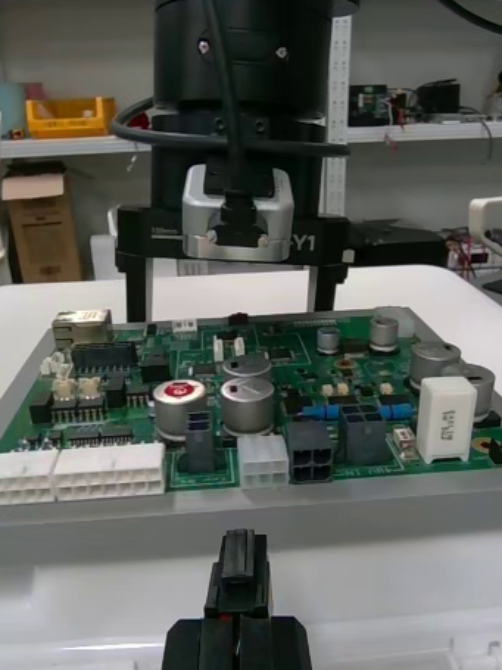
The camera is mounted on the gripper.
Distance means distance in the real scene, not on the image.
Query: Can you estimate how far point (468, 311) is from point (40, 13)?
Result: Close to 2467 mm.
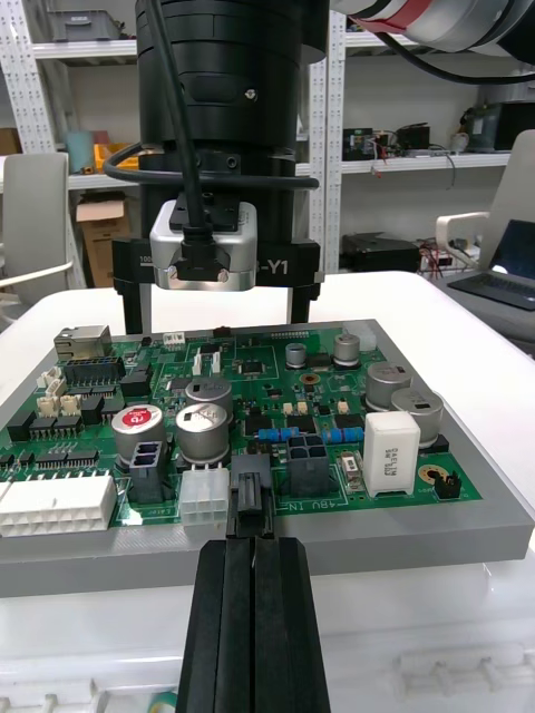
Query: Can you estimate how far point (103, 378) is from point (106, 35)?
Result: Close to 2342 mm.
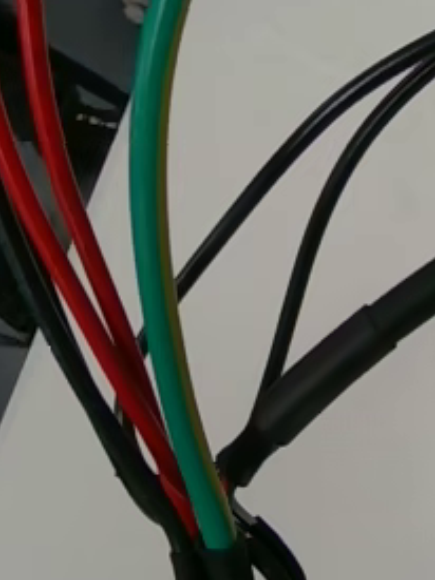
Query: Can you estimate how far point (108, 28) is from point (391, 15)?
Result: Close to 1336 mm.
